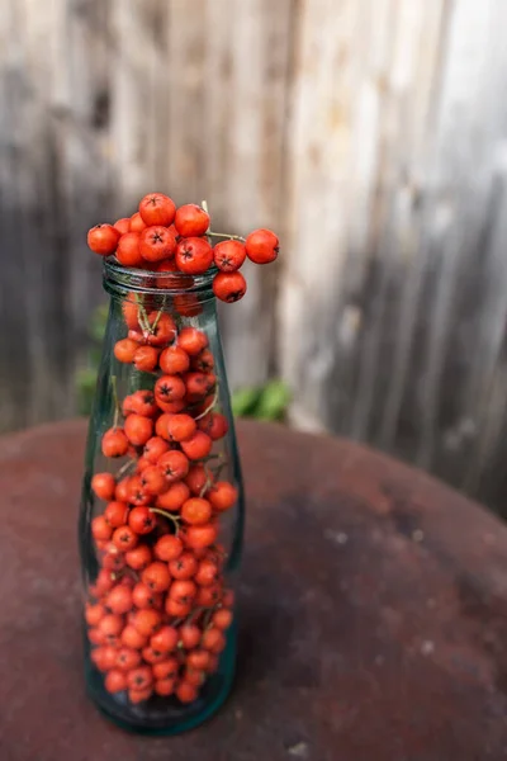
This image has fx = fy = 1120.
> I want to know how far the berry stem near x=115, y=401 is from the camera.
approx. 364mm
> I want to know how far the bottle mouth is from the camera.
approx. 338mm
> I want to know how far the clear glass bottle near x=159, y=506 is from the camera.
approx. 355mm
> I want to know how far the point at x=369, y=653 is from the camera.
approx. 413mm
> I want to know how far the point at x=263, y=600 is from the camera.
approx. 440mm
> I want to know how far the point at x=446, y=644 is from the camera.
approx. 419mm
> What's the distance between the berry stem near x=115, y=401 and the bottle mouth near x=155, y=280?
approx. 48mm
> how far the point at x=99, y=624 from the clear glass bottle near x=159, y=506
approx. 51mm
